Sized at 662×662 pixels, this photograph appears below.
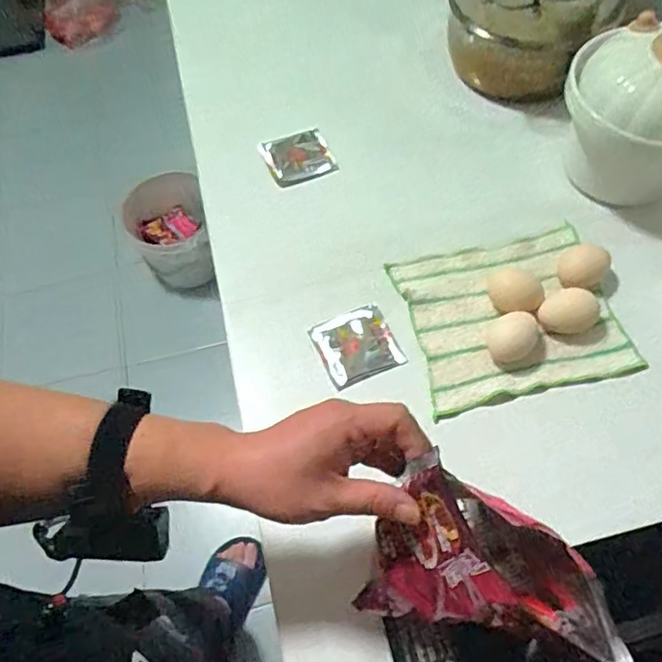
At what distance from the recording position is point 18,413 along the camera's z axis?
0.338m

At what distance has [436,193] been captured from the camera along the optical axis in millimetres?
650

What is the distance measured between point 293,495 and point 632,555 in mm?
308

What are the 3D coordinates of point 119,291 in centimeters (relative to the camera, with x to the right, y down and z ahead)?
(-56.8, -10.7, 153.8)

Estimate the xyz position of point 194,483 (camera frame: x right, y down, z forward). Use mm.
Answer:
(-85, 95, 356)

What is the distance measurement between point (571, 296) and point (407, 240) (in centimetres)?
17.9

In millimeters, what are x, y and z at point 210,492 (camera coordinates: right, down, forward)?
(-76, 101, 358)

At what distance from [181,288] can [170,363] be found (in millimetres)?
224

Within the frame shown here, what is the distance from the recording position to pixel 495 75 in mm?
744

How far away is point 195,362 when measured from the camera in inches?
62.14

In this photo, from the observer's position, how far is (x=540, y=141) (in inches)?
27.51

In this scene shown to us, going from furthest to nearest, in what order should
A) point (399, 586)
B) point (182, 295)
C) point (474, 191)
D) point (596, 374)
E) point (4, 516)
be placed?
1. point (182, 295)
2. point (474, 191)
3. point (596, 374)
4. point (399, 586)
5. point (4, 516)

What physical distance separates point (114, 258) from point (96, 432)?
3.959 ft

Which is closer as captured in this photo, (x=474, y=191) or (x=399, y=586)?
(x=399, y=586)

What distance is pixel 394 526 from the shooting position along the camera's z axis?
396 mm

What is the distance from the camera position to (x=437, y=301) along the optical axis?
60.5 centimetres

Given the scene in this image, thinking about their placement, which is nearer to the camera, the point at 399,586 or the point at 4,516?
the point at 4,516

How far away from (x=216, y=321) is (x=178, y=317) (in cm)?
10.3

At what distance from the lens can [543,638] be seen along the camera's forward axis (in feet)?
1.406

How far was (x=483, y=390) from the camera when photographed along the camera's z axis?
55.6 cm

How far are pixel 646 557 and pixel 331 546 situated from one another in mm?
258

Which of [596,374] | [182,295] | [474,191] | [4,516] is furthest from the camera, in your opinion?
[182,295]

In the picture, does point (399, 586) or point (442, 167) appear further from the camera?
point (442, 167)
